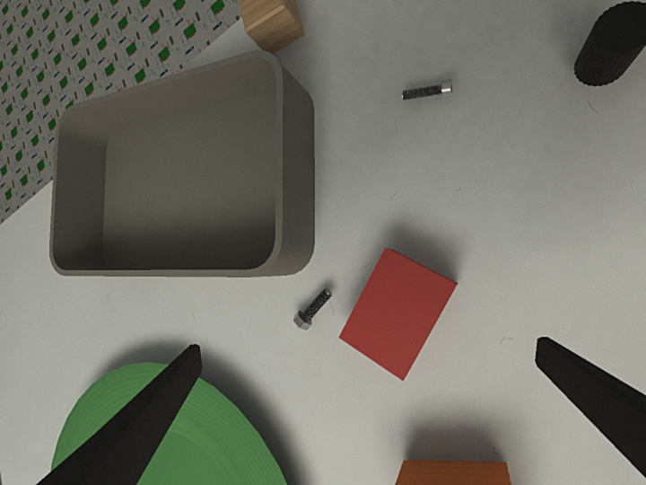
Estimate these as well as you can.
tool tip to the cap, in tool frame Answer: right: 0.090 meters / up: 0.099 meters / forward: 0.041 meters
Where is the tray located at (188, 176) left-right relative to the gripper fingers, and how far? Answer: left: 0.105 meters
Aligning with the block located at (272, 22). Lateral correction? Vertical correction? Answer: left: 0.043 meters / up: 0.134 meters
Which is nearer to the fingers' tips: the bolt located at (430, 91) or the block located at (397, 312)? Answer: the block
